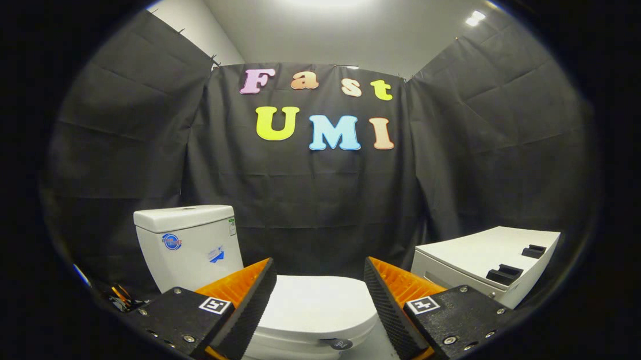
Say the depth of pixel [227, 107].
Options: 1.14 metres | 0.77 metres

1.14 metres

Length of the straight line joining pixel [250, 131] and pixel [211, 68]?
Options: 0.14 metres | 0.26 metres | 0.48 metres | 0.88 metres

0.88 metres

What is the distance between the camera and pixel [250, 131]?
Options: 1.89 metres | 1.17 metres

1.17 metres

